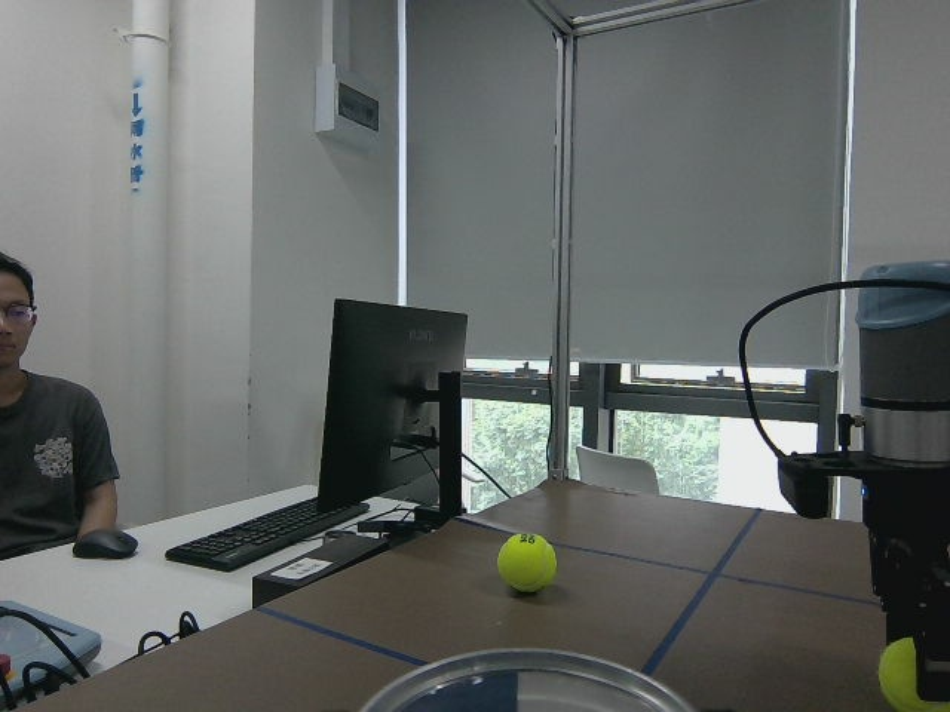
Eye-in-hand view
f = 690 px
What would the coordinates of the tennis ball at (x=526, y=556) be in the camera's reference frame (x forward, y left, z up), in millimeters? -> (786, -58, -226)
